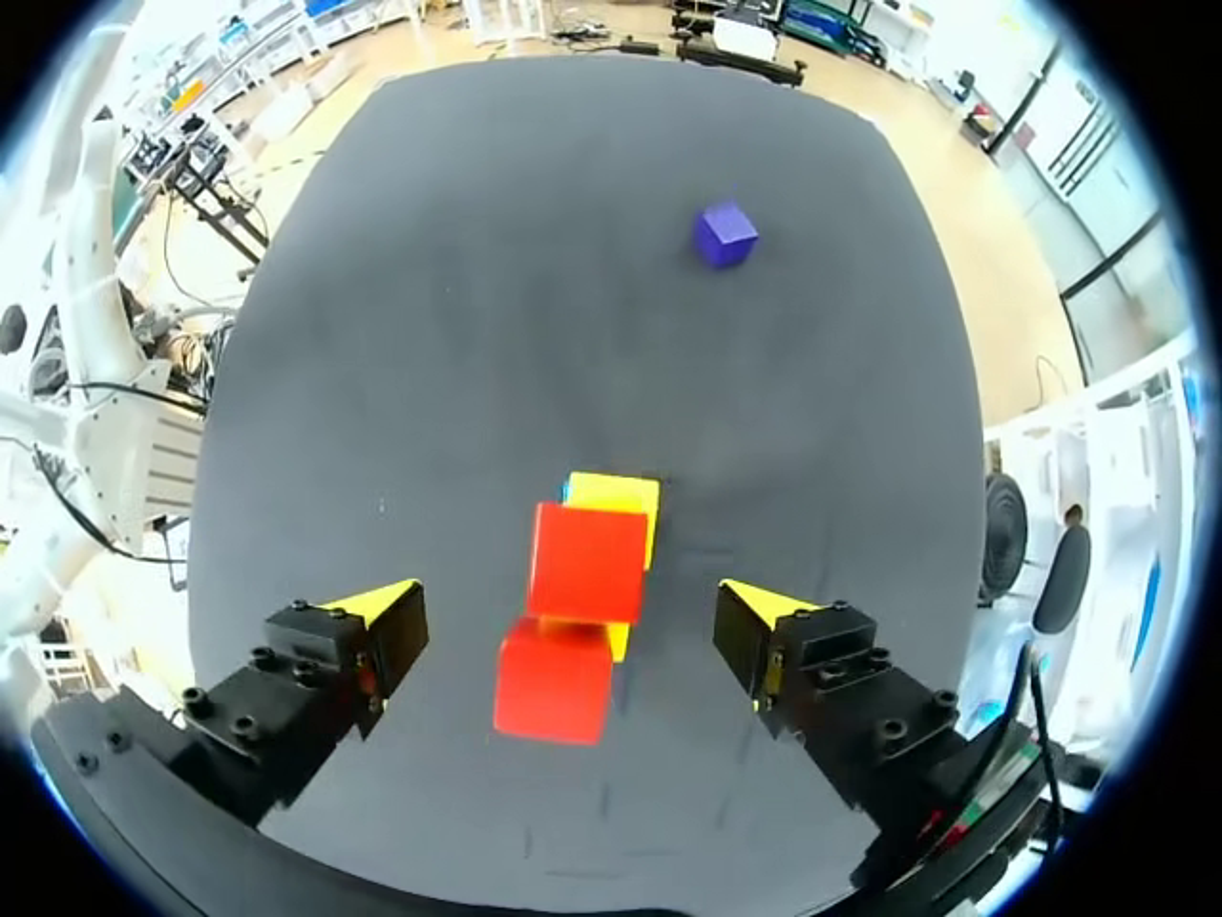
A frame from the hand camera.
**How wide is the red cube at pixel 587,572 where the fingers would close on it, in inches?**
1.2

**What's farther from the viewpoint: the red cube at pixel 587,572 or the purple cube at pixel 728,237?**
purple cube

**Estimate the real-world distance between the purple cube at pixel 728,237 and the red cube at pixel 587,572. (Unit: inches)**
8.8

